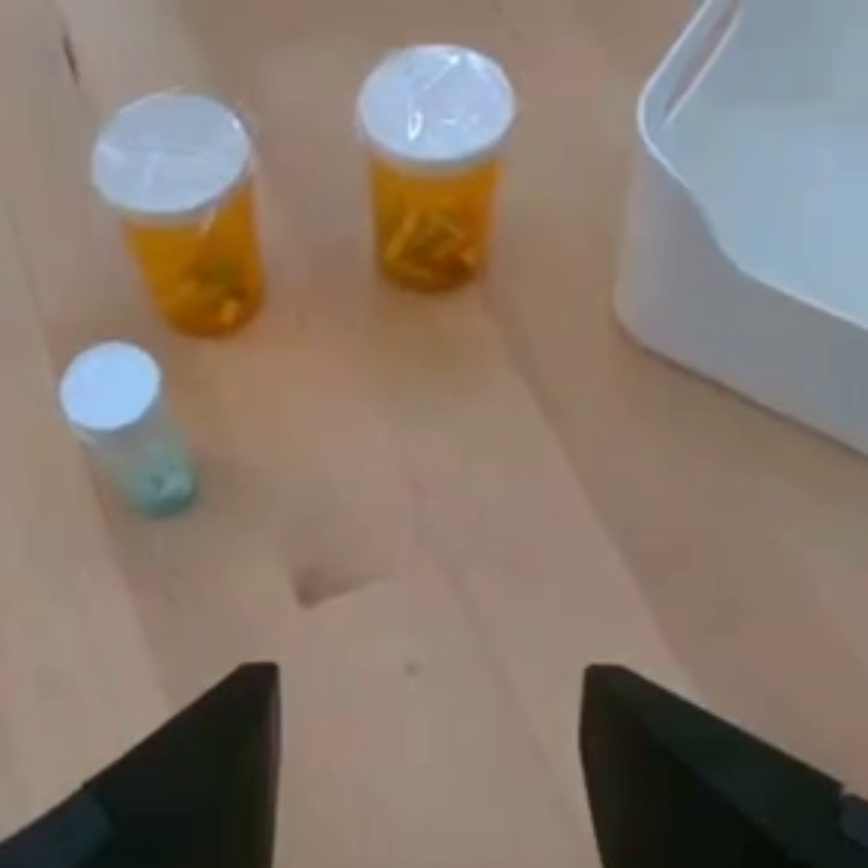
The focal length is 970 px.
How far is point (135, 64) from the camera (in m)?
0.383
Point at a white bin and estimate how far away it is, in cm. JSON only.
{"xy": [830, 105], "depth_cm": 34.7}
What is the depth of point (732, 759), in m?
0.080
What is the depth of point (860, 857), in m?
0.064
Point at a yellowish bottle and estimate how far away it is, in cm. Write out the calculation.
Location: (434, 99)
Endpoints: (371, 168), (499, 168)
Apparent size = 499 - 371 = 128 px
Actual size ≈ 3.8 cm
Depth = focal length × actual size / apparent size = 970 × 3.8 / 128 = 28.8 cm
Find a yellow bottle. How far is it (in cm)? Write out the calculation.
Location: (174, 144)
Endpoints: (141, 100), (250, 318)
Apparent size = √((250 - 141)² + (318 - 100)²) = 244 px
Actual size ≈ 7.4 cm
Depth = focal length × actual size / apparent size = 970 × 7.4 / 244 = 29.4 cm
